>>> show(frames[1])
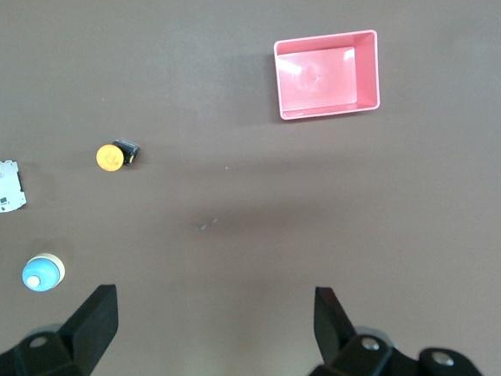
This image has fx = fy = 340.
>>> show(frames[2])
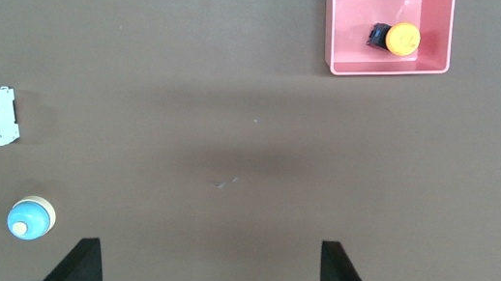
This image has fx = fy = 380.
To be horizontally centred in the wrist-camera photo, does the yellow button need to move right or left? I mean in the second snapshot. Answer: left
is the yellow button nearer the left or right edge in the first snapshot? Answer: left
